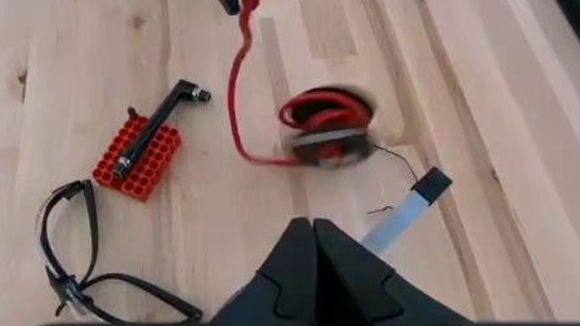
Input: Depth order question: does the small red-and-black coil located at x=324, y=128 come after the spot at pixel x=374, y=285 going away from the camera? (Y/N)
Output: Y
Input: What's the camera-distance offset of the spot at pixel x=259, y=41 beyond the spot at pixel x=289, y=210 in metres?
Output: 0.072 m
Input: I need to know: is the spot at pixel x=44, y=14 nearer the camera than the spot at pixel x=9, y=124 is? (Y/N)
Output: N
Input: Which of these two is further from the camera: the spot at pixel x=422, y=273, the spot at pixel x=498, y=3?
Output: the spot at pixel x=498, y=3
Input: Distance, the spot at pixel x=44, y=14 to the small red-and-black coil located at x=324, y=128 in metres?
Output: 0.307 m
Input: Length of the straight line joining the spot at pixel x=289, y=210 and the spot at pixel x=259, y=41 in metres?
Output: 0.174 m
